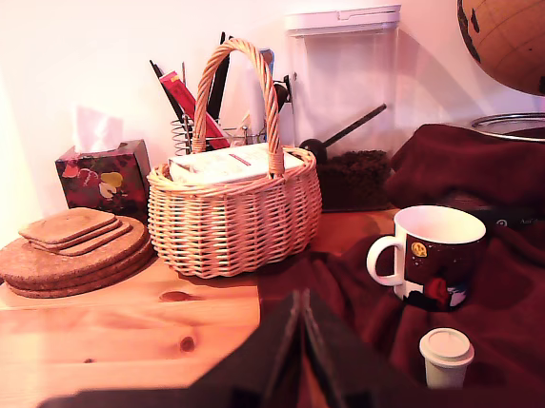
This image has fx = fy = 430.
Can you tell if the spot at x=315, y=361 is more than 3 inches away from the camera? (Y/N) Y
Which is farther away in this picture, the spot at x=190, y=35 or the spot at x=335, y=339? spot at x=190, y=35
Taking depth into account, what's the distance between the spot at x=335, y=339 and the spot at x=90, y=30 (inches)? 29.1
How far is the spot at x=234, y=324 located from the spot at x=248, y=104 (inches)? 14.0
Report the depth value at the spot at x=90, y=30. I need it in inches. 27.4
Compute the depth of the spot at x=248, y=104 in camera coordinates. I need it in inches. 25.8
